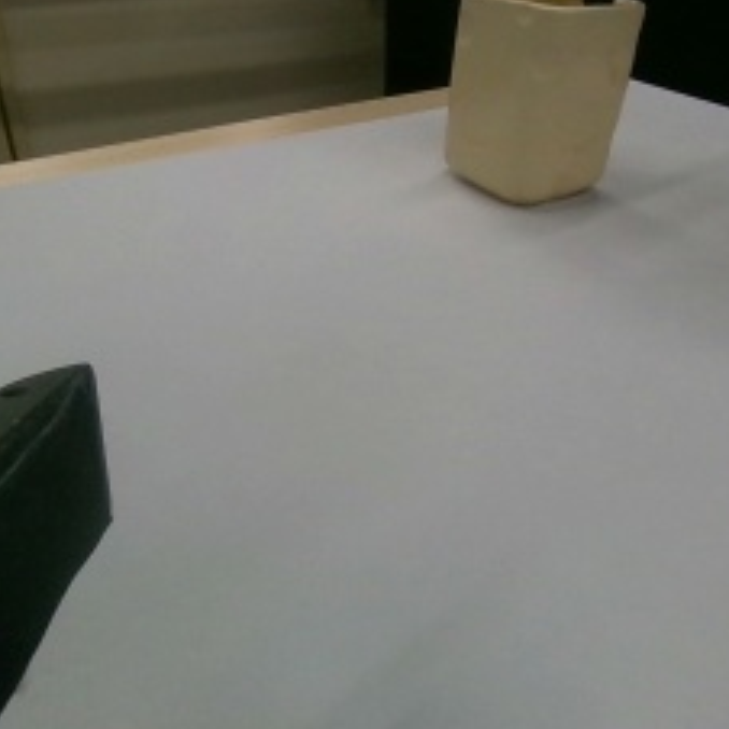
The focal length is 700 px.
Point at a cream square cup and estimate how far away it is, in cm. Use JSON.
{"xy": [546, 46], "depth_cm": 35.8}
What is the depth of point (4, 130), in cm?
139.8
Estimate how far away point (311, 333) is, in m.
0.293
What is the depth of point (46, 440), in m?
0.078
